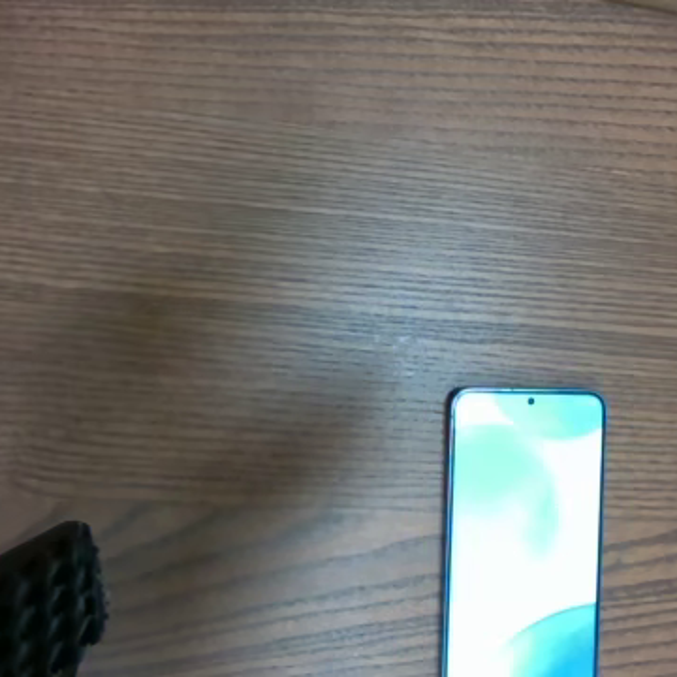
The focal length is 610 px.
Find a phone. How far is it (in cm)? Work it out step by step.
Position in the image: (525, 439)
Opposite edges: (445, 531), (601, 535)
Apparent span = sqrt((601 - 445)^2 + (535 - 531)^2) = 156 px
Physical span ≈ 7.5 cm
Depth = focal length * physical span / apparent span = 610 * 7.5 / 156 = 29.3 cm
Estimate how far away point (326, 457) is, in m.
0.274
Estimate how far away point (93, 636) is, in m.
0.083
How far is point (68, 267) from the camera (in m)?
0.255
